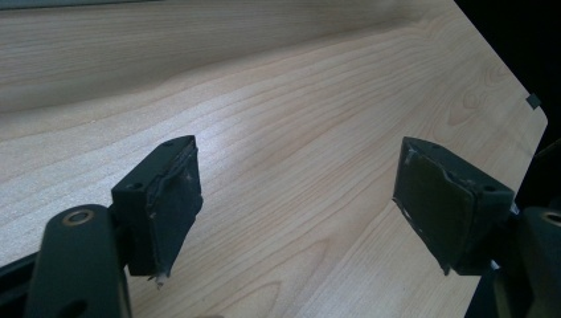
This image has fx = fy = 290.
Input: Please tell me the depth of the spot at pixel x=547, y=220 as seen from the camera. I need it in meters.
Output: Maybe 0.066 meters.
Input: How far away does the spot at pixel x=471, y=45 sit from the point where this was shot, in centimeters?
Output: The spot at pixel x=471, y=45 sits about 43.6 centimeters away.
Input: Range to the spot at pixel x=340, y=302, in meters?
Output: Close to 0.154 meters.
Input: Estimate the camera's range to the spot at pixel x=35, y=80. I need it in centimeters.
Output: Roughly 13.0 centimeters from the viewpoint.
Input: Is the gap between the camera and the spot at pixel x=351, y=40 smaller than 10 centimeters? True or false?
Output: false
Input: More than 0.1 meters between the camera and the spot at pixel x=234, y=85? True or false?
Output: true
